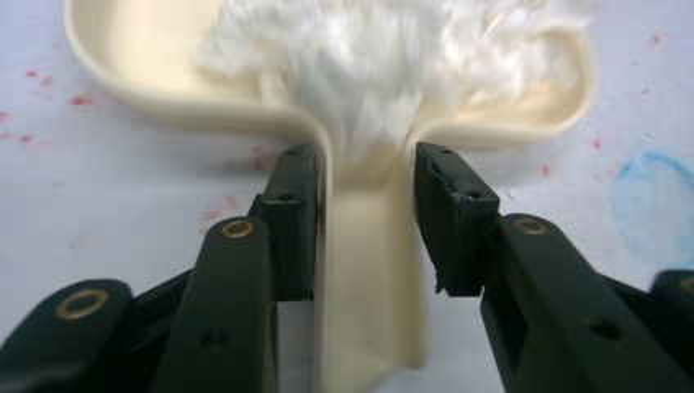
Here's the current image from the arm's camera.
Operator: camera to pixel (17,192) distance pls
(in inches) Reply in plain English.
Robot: 4.0 inches from the camera.
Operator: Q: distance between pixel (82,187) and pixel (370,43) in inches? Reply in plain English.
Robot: Best guess: 3.7 inches.
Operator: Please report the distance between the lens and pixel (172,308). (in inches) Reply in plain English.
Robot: 2.4 inches or so.
